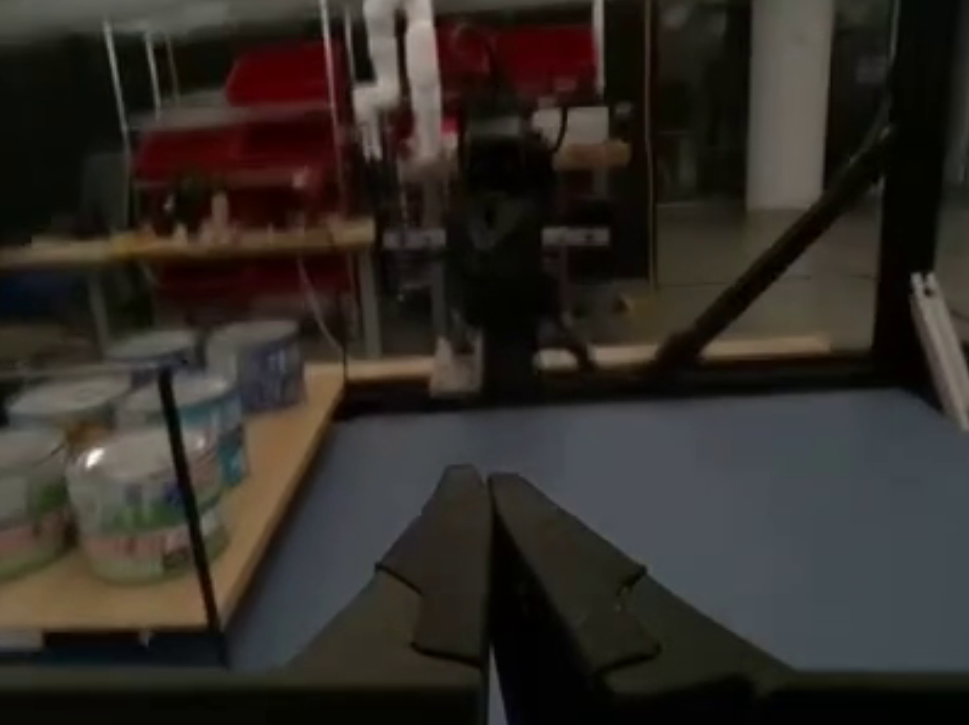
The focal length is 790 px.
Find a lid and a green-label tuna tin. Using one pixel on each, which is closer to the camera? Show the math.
Lid: pixel (62, 397), depth ≈ 55.5 cm
Green-label tuna tin: pixel (125, 495), depth ≈ 40.8 cm
Compare the depths: 40.8 < 55.5
Answer: green-label tuna tin
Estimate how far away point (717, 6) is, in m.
4.183
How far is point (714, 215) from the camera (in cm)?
449.2
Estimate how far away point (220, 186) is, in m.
3.161
